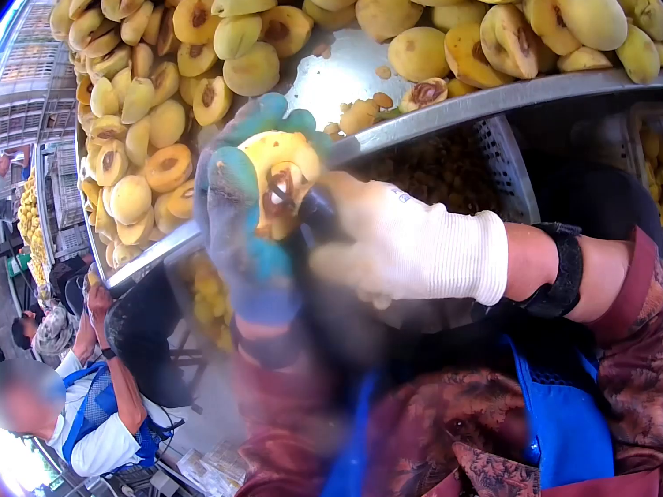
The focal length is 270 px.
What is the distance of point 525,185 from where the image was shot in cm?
29.9

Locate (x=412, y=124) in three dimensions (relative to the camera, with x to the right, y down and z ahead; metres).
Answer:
(0.059, -0.093, 0.181)

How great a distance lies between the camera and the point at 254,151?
0.130 metres

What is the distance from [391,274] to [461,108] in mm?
138

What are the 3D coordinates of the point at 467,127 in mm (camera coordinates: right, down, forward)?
(296, -270, 502)

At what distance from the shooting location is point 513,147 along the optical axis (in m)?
0.294

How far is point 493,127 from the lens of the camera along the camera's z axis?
0.319 m

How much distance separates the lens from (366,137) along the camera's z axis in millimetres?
196

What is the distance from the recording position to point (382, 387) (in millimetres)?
211

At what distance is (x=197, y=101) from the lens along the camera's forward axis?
0.885 ft

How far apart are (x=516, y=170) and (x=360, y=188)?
0.294 metres

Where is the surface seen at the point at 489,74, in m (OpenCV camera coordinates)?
(0.124, -0.142, 0.157)

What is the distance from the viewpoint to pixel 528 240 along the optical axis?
0.116 meters

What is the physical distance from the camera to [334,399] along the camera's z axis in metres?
0.226
